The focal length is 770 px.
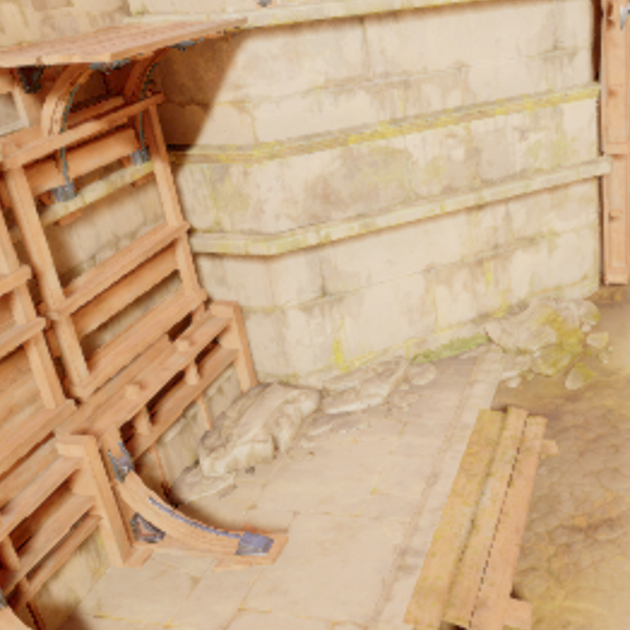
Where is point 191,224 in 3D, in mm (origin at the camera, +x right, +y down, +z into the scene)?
(-1196, -974, 8475)

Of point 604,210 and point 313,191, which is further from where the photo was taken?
point 604,210

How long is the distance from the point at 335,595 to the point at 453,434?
213 centimetres

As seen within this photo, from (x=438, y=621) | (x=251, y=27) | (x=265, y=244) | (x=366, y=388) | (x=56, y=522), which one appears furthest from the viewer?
(x=366, y=388)

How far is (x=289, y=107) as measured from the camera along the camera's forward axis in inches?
302

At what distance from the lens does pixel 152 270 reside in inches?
312

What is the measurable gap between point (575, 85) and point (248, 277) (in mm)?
4303

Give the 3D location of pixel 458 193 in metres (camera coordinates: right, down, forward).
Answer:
(1.62, -1.37, 8.38)

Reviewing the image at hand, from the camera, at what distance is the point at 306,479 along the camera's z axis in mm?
7687

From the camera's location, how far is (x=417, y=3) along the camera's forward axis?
741 centimetres

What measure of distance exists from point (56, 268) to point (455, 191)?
403cm

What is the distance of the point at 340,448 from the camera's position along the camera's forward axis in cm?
801

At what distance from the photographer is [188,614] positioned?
21.4 ft

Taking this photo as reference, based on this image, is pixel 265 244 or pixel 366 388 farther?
pixel 366 388

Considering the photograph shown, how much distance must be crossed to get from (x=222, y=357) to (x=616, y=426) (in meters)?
4.20

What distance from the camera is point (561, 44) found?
8.16 meters

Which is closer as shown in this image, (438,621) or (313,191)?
(438,621)

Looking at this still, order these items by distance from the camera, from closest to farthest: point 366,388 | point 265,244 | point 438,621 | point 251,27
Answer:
point 438,621
point 251,27
point 265,244
point 366,388

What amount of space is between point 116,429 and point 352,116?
3.65 meters

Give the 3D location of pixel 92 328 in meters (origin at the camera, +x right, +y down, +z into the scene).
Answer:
(-1.80, 0.08, 7.25)

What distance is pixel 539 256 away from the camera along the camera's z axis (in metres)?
9.10

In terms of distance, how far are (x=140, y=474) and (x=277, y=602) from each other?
176 centimetres

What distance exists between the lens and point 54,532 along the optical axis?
655cm
